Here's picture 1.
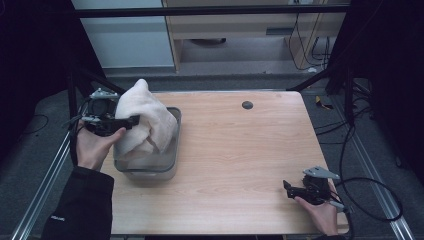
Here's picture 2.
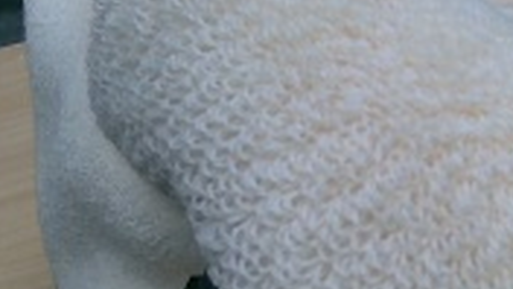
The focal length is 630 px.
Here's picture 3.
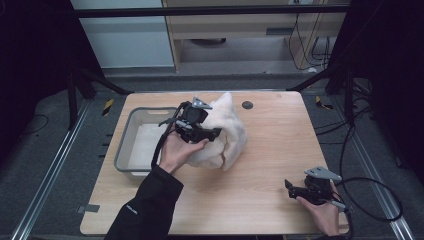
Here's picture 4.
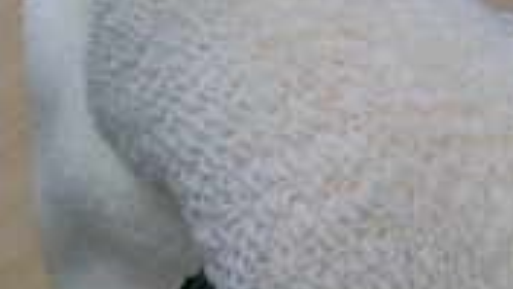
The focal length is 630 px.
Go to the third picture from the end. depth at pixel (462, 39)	8.7 centimeters.
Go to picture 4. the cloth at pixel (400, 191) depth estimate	7.7 centimeters.
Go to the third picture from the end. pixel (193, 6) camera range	9.2 centimeters.
